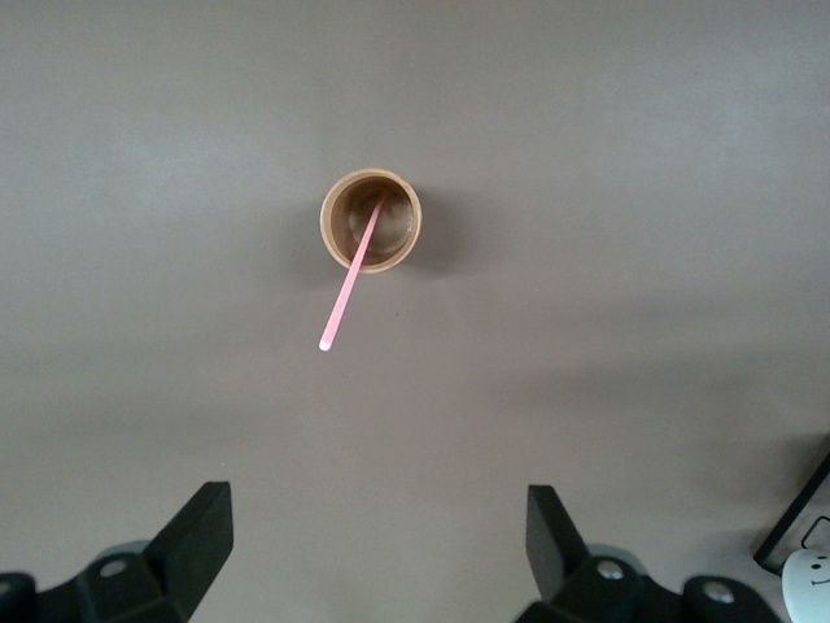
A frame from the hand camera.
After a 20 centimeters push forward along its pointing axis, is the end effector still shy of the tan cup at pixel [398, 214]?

Yes

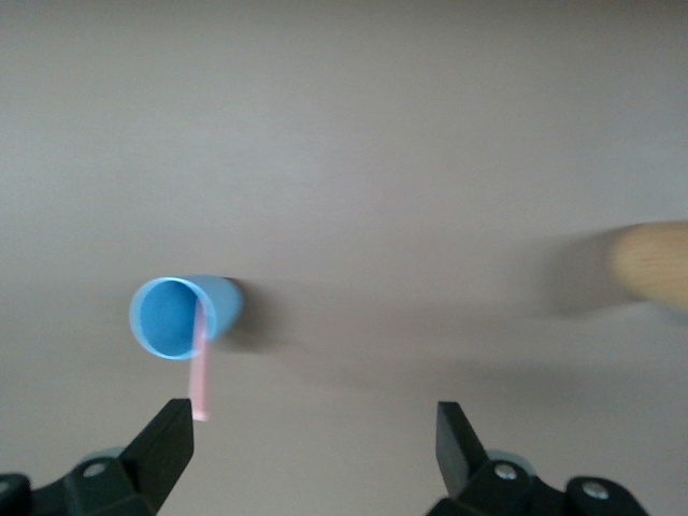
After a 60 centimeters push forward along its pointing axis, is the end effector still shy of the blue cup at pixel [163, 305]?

No

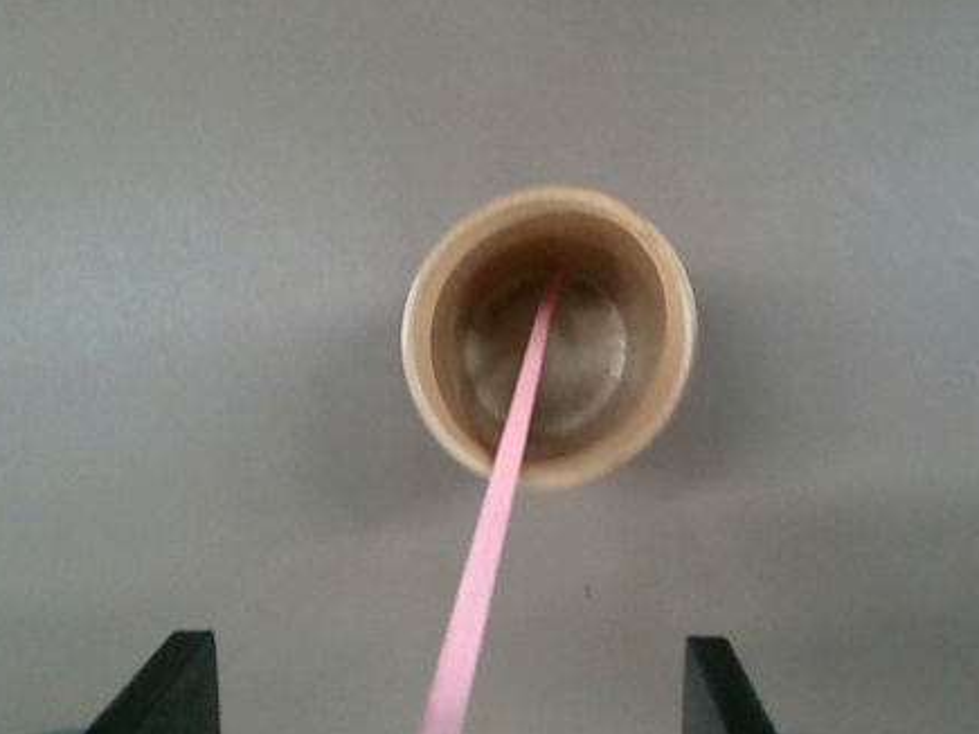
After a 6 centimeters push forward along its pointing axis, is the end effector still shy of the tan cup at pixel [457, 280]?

Yes

